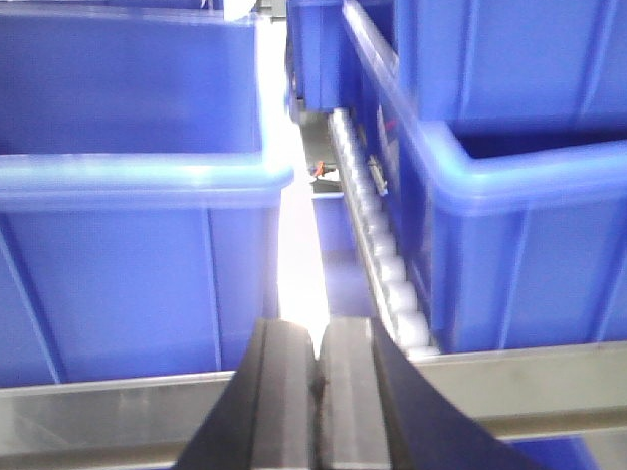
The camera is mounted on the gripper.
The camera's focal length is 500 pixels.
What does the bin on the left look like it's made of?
It looks like it's made of plastic.
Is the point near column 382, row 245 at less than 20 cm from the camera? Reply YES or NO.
NO
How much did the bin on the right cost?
The photo can't show its price.
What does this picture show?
Blue bins sit on a metal rack with a row of rollers between them, and dark gripper fingers reach in from the bottom edge.
